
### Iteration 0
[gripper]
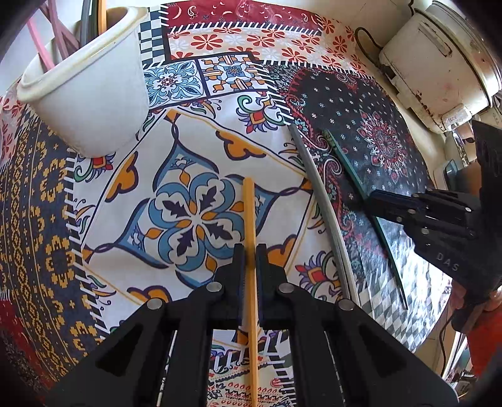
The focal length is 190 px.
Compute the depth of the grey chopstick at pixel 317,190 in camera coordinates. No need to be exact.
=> I'd say 6 in.
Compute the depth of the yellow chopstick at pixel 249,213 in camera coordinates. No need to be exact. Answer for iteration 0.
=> About 5 in.
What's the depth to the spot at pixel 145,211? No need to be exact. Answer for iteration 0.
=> Roughly 5 in.

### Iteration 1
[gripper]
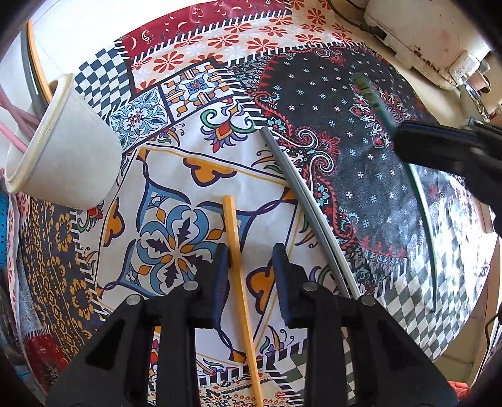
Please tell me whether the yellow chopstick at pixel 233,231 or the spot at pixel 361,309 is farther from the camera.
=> The yellow chopstick at pixel 233,231 is more distant.
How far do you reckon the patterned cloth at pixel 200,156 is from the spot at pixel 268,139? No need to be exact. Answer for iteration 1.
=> I'd say 2 in.
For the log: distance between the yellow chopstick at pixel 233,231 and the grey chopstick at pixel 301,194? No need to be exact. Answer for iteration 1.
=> Around 2 in.
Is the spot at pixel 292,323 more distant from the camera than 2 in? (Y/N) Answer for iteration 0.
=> Y
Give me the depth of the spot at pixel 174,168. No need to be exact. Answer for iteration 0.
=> Approximately 5 in.
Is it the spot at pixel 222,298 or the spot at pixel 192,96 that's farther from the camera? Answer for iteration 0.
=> the spot at pixel 192,96
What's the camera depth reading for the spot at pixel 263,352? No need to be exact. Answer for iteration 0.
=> Roughly 4 in.
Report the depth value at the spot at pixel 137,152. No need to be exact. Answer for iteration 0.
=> The depth is 5 in.
